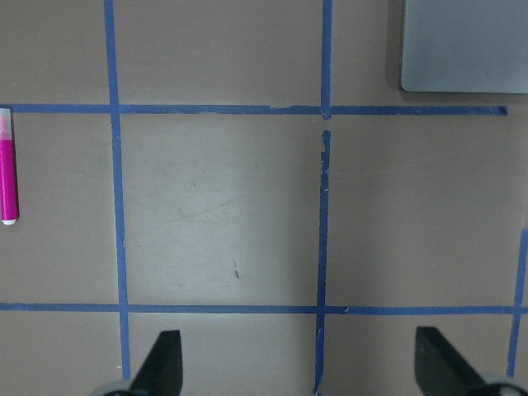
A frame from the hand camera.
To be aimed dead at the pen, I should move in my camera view up.
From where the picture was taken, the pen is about 43.7 centimetres away.
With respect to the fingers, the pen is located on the left.
